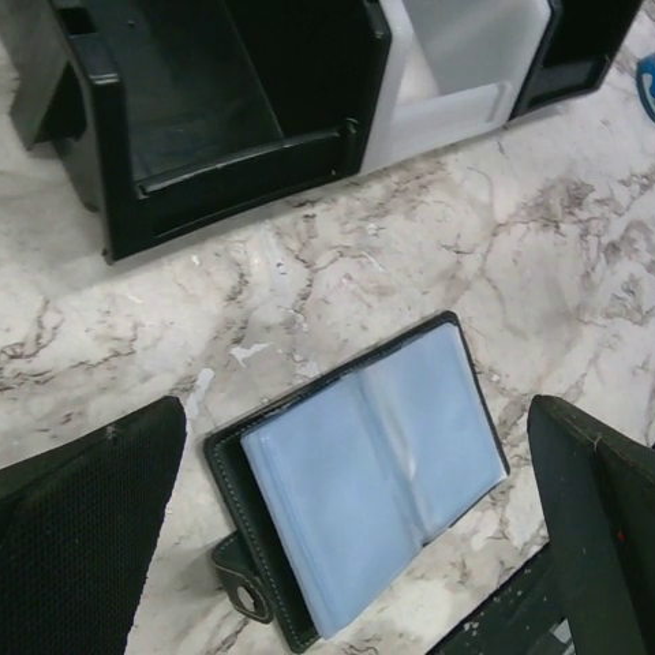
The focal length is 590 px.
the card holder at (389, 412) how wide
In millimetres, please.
100 millimetres.
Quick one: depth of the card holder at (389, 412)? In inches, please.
11.6 inches.
